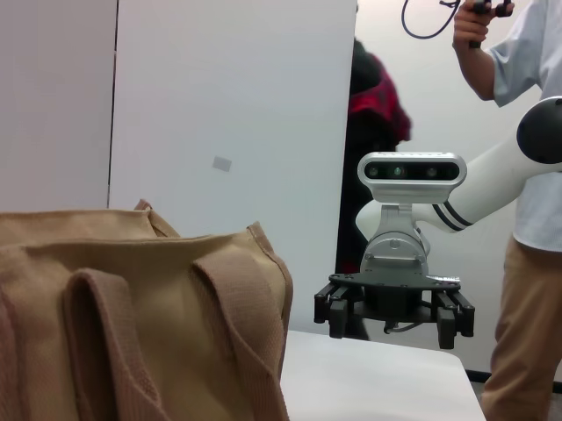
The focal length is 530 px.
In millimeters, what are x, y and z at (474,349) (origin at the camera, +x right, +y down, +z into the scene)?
(905, 622, 2450)

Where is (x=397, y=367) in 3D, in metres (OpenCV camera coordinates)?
(0.183, 0.233, 0.805)

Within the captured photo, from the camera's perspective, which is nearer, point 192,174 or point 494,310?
point 192,174

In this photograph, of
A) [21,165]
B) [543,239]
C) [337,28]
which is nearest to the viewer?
[21,165]

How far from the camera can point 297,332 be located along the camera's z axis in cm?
90.4

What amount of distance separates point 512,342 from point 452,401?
0.60 m

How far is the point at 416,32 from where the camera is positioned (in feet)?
7.34

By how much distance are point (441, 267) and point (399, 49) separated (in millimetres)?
979

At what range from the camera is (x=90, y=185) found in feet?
2.80

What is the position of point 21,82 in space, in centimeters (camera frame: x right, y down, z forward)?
(-31.7, -16.3, 67.5)

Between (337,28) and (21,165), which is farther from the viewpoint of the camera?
(337,28)

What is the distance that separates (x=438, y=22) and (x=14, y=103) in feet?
6.44

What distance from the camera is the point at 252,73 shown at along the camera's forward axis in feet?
2.81

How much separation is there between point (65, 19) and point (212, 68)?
0.23 meters

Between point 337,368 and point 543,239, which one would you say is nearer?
point 337,368

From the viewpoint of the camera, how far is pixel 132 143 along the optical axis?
89.9cm

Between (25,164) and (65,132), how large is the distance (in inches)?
3.94

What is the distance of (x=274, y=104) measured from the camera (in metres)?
0.86

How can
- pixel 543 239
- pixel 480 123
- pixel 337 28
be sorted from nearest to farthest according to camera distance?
pixel 337 28 < pixel 543 239 < pixel 480 123

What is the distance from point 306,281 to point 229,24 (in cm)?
43.4

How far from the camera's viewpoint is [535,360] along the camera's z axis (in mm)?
1174

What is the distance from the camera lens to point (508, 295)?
124.1cm

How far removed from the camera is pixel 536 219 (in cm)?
113.9
